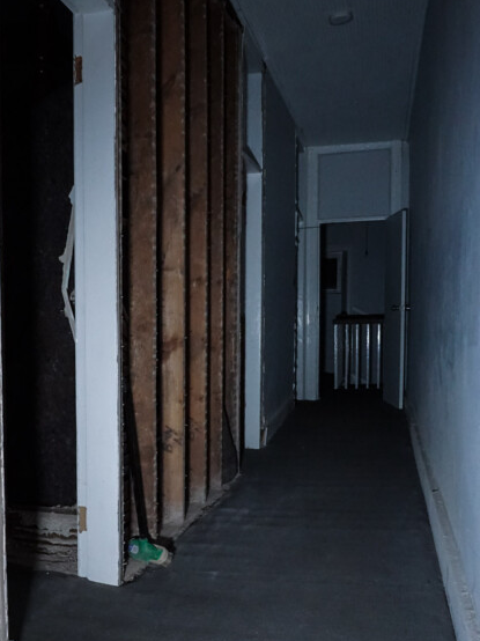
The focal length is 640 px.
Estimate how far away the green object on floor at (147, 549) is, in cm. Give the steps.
Endpoints: (128, 545), (171, 559)
Actual size ≈ 16.3 cm
Size in the image = √((171 − 128)² + (559 − 545)²) = 45 px
Distance = focal length × actual size / size in the image = 640 × 16.3 / 45 = 231.8 cm
